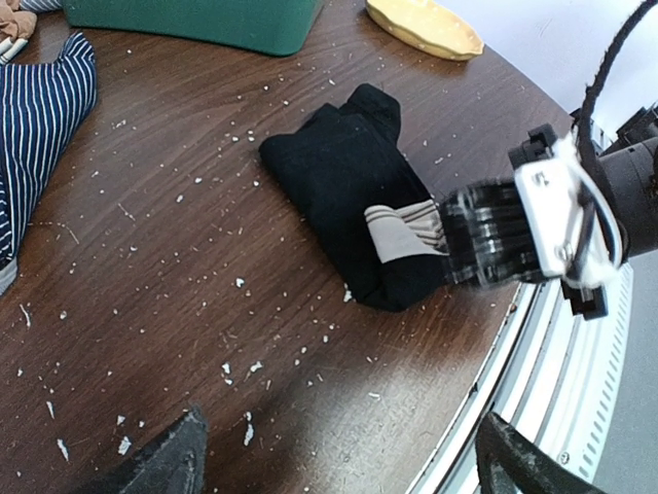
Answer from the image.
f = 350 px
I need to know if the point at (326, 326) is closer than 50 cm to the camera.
Yes
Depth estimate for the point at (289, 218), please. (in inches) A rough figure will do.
Depth: 9 in.
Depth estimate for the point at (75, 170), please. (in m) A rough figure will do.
Somewhere near 0.19 m.
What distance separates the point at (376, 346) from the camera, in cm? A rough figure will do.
The point at (376, 346) sits about 20 cm away.
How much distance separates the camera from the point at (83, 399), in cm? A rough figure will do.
Around 14 cm.
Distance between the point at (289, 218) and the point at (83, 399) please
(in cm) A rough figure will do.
They're about 17 cm apart.
